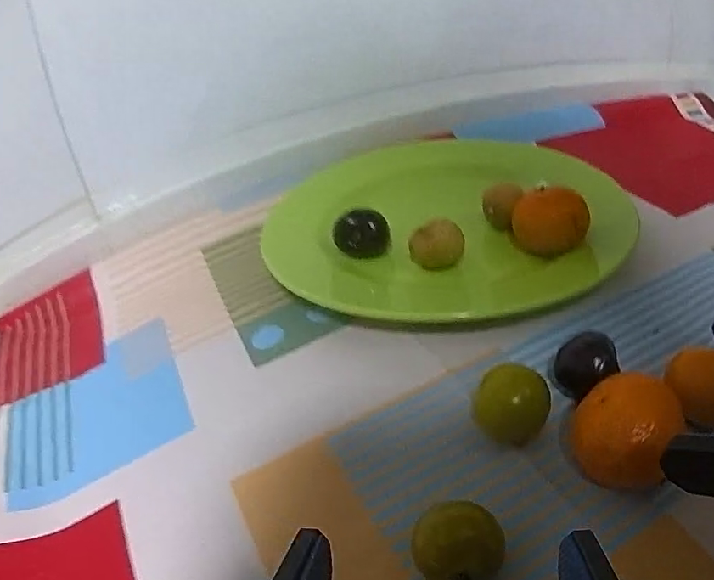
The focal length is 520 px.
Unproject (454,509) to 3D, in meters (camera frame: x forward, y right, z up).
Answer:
(0.138, 0.027, -0.062)

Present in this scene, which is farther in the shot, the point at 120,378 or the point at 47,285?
the point at 47,285

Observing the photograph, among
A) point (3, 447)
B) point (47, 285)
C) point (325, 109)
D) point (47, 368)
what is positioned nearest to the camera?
point (3, 447)

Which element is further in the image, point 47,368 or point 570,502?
point 47,368

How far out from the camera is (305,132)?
38.1 centimetres

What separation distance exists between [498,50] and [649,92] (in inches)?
7.68

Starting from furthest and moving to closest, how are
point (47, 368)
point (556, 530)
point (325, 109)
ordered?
point (325, 109) → point (47, 368) → point (556, 530)

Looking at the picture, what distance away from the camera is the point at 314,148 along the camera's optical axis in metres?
0.378

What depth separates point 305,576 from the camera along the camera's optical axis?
94 mm

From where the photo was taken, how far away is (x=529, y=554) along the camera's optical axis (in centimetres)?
14.2

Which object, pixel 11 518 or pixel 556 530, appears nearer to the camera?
pixel 556 530

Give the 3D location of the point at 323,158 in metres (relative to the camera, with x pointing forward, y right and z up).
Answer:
(0.384, -0.027, 0.099)

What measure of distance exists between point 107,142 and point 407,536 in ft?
1.031

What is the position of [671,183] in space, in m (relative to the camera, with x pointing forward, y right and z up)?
(0.339, 0.230, 0.093)

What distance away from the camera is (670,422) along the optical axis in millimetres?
138

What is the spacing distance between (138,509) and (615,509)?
0.599 feet

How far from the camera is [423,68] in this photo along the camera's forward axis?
39.5cm

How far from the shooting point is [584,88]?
1.453 ft

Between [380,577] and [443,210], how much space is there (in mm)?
231

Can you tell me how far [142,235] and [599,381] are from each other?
305mm

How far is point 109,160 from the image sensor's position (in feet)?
1.081

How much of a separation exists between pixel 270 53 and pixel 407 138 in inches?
5.06

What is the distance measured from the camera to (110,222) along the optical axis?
0.336 m
